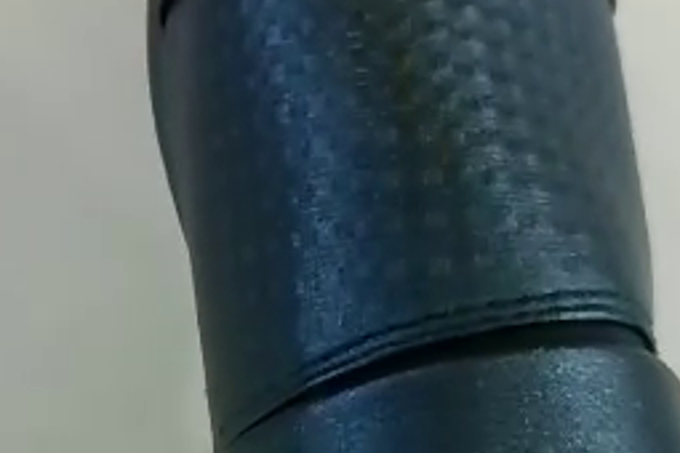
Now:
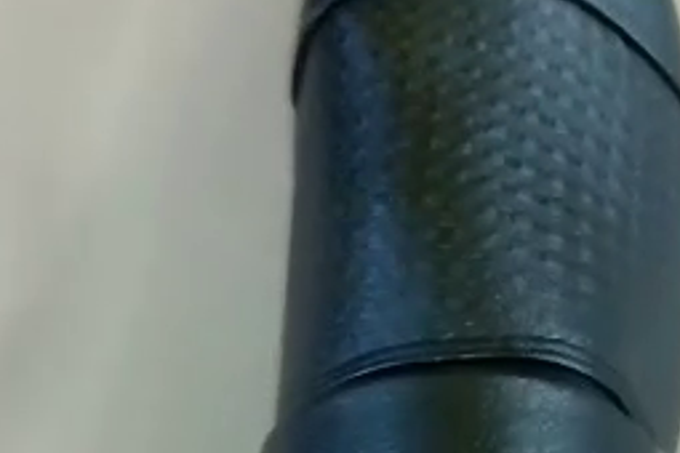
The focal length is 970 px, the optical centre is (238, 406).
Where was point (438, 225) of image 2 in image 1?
moved
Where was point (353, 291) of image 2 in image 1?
moved
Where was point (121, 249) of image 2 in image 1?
out of view
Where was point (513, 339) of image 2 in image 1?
moved
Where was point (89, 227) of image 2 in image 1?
out of view
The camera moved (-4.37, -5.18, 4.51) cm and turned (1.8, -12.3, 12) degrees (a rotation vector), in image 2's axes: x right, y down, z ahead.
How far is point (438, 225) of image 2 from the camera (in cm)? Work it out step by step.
Match in image 1: it moved, so can't triangulate
Depth ≈ 14.9 cm
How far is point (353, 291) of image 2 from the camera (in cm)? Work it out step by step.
Match in image 1: it moved, so can't triangulate
Depth ≈ 15.4 cm
